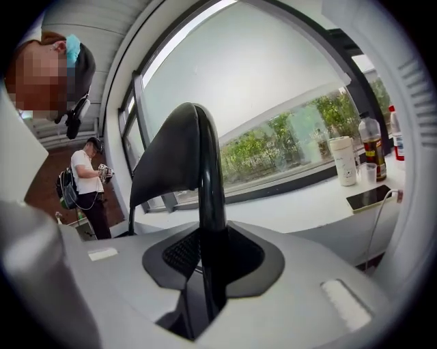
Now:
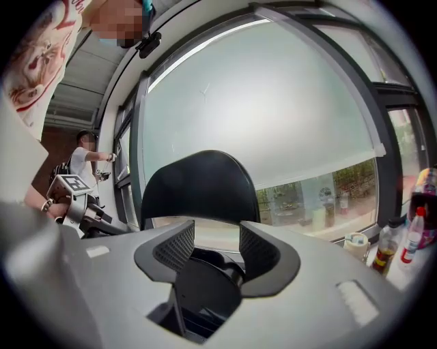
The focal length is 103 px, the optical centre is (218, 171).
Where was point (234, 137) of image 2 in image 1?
[225, 99]
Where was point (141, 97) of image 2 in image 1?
[139, 93]
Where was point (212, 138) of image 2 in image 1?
[208, 105]
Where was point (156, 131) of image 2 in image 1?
[162, 116]
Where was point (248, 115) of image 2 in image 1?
[231, 81]
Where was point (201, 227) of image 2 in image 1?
hidden
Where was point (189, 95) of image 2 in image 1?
[183, 79]
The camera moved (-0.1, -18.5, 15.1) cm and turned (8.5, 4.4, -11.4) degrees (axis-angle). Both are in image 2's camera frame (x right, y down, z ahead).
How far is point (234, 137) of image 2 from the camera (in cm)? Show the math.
In image 1: (225, 99)
Lens distortion: too large to triangulate
Estimated depth: about 46.5 cm
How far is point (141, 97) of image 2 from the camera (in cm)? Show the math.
In image 1: (139, 93)
Lens distortion: too large to triangulate
Estimated depth: about 87.2 cm
